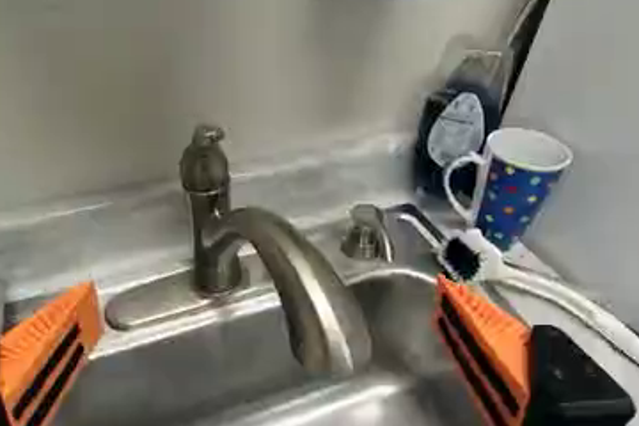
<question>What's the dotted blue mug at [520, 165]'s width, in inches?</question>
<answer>The dotted blue mug at [520, 165]: about 3.8 in.</answer>
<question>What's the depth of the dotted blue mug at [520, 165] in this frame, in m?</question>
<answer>Maybe 0.464 m.</answer>
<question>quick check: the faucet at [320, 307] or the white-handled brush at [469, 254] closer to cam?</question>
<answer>The faucet, it seems.</answer>
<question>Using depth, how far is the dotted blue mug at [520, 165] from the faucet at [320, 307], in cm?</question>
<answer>About 33.4 cm apart.</answer>
